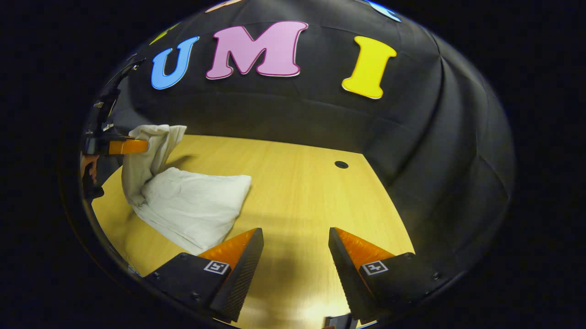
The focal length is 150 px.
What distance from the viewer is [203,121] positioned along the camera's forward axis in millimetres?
607

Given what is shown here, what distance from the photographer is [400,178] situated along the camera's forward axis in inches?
22.67

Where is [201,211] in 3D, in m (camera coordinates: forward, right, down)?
(0.264, -0.203, 0.108)

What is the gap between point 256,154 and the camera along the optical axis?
568 millimetres

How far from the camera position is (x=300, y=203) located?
37.5 centimetres

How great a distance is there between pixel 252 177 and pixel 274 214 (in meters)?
0.165

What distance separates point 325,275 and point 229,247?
0.717 feet

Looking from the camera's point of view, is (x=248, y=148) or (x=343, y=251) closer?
(x=343, y=251)

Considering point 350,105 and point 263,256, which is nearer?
point 263,256

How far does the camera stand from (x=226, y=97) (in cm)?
51.2

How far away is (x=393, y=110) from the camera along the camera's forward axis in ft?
1.524

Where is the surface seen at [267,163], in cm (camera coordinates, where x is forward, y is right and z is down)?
(52.2, -9.7, -2.0)

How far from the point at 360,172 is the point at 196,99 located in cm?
82.4

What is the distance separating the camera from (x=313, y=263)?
22.7 centimetres

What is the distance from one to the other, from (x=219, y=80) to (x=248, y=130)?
30.5 centimetres

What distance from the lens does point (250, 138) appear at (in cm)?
67.3

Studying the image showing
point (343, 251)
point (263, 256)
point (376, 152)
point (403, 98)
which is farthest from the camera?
point (376, 152)

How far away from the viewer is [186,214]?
24.3 cm

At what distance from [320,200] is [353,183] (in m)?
0.159

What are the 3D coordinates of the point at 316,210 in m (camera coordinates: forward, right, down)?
(0.357, 0.058, 0.123)

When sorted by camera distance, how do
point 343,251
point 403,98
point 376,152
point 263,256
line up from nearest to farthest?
1. point 343,251
2. point 263,256
3. point 403,98
4. point 376,152

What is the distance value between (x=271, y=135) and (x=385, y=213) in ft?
1.889

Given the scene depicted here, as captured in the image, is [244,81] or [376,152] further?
[376,152]
